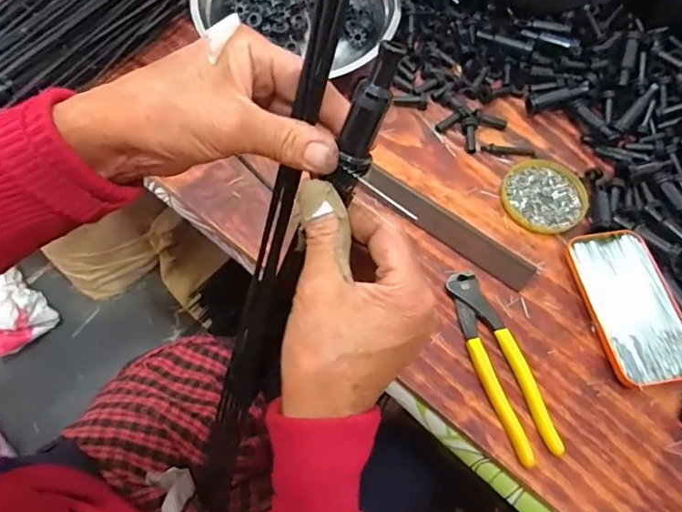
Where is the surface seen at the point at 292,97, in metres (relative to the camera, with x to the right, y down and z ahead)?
(-0.026, -0.086, 0.276)

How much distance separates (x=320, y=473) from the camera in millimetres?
237

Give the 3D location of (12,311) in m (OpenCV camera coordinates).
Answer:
(-0.728, 0.122, 1.129)

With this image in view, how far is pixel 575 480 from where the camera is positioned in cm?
39.5

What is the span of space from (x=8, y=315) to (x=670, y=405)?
4.040 feet

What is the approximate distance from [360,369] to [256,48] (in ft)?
0.557

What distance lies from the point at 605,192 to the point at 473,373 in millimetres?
245

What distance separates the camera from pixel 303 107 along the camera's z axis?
0.278 m

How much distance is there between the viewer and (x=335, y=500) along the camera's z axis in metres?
0.240

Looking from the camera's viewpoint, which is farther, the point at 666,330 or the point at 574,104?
the point at 574,104

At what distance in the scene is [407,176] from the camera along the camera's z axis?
530 millimetres

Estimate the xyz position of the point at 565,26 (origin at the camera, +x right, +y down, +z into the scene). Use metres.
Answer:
(0.275, -0.280, 0.616)

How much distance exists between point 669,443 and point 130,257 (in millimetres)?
1105

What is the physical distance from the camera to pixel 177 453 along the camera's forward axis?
53.0 centimetres

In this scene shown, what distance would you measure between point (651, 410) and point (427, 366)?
0.636ft

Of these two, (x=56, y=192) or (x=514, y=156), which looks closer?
(x=56, y=192)

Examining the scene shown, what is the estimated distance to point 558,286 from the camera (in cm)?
47.9

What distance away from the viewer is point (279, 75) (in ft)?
0.875

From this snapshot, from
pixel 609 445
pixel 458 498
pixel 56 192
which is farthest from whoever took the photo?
pixel 458 498

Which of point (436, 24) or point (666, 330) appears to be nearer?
point (666, 330)

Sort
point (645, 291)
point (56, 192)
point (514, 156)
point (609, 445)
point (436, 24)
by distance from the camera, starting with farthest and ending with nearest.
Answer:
point (436, 24), point (514, 156), point (645, 291), point (609, 445), point (56, 192)

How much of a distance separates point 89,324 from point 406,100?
999 mm

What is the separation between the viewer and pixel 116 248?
45.58 inches
